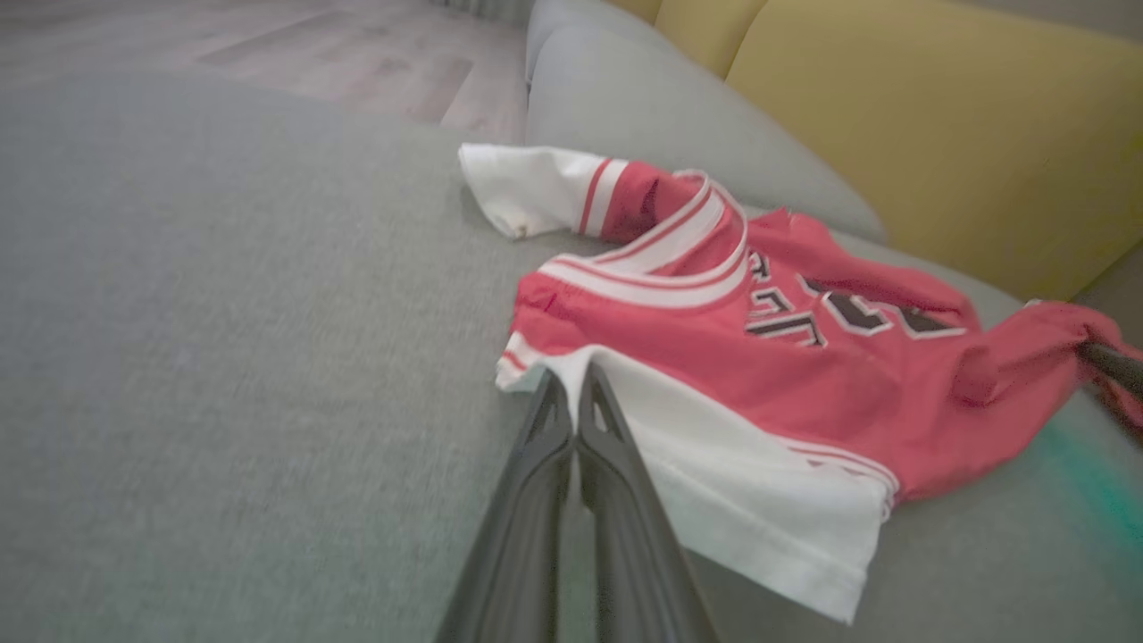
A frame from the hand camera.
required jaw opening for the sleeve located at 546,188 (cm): 4.4
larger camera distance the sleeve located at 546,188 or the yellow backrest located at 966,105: yellow backrest
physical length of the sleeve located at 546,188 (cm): 12.2
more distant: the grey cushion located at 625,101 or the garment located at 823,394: grey cushion
